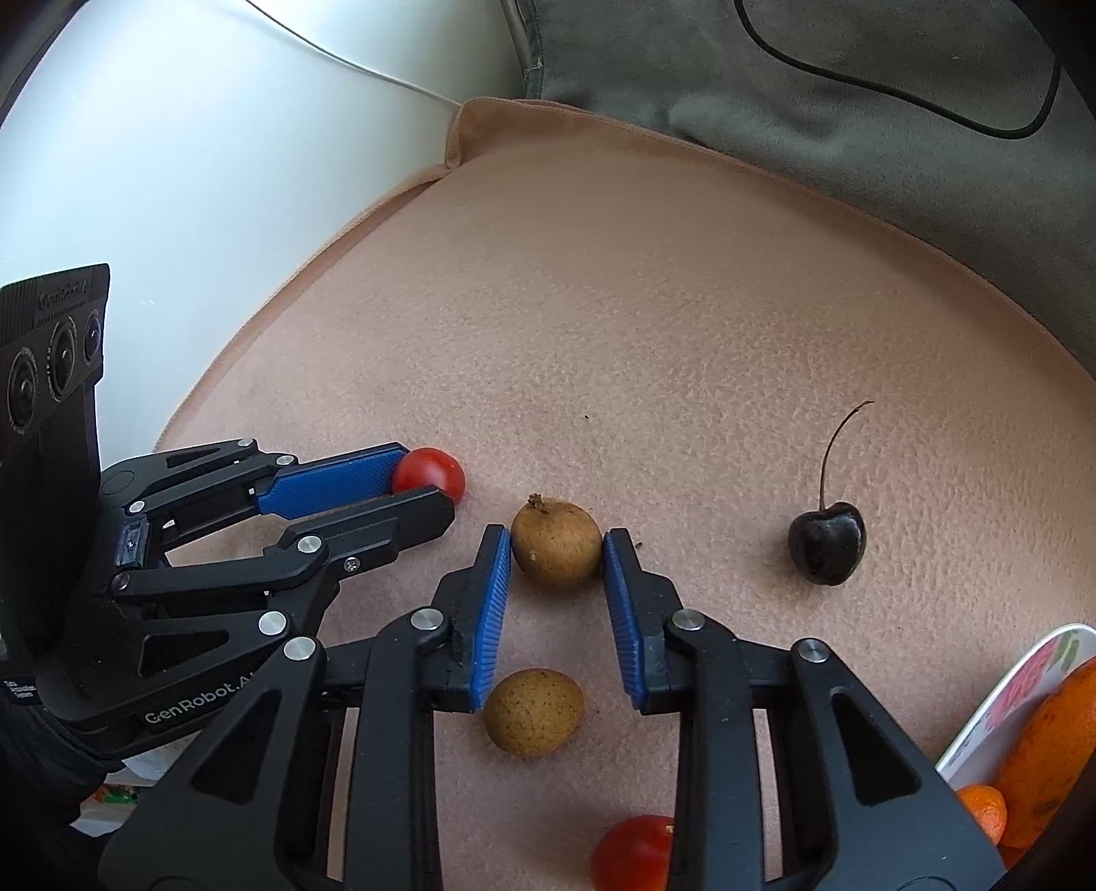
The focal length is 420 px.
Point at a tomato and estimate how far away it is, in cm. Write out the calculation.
Position in the image: (420, 468)
Edge pixels: (396, 467), (465, 479)
Size in pixels = √((465 - 396)² + (479 - 467)²) = 70 px
True size ≈ 2.4 cm
Distance = focal length × true size / size in pixels = 420 × 2.4 / 70 = 14.4 cm
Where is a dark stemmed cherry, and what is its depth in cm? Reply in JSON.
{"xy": [827, 539], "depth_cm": 9.7}
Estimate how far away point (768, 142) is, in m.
0.17
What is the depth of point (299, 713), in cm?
4.9
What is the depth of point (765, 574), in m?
0.11
